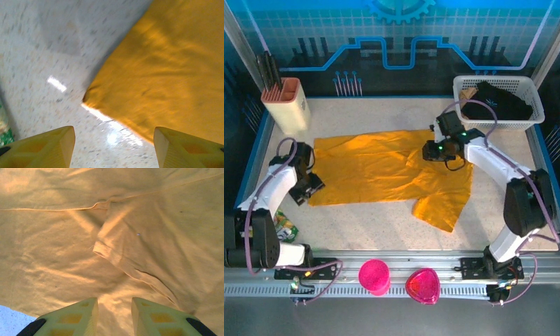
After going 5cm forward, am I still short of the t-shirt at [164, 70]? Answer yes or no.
yes
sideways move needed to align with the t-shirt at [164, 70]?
right: 5.1cm
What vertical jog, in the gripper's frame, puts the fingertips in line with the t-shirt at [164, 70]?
up: 2.2cm
